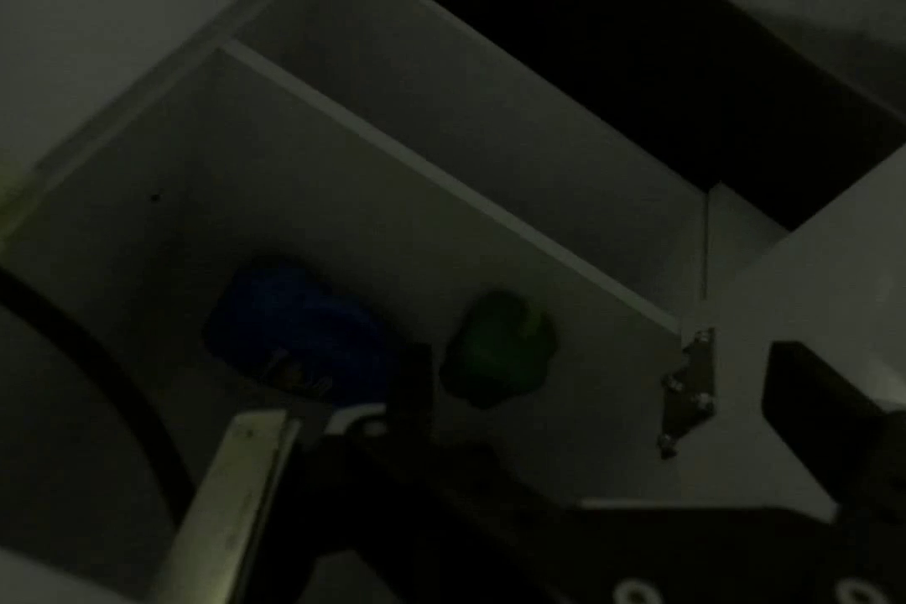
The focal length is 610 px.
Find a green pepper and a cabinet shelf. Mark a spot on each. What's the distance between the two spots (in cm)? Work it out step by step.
Green pepper: at (501, 352), depth ≈ 28.5 cm
Cabinet shelf: at (359, 194), depth ≈ 27.0 cm
Offset in the image plane ≈ 9.4 cm
Depth offset = 28.5 - 27.0 = 1.5 cm
Total distance = √(offset in the image plane² + depth offset²) = √(9.4² + 1.5²) = 9.5 cm
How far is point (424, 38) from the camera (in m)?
0.332
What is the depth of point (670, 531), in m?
0.088
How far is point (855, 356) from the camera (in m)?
0.181
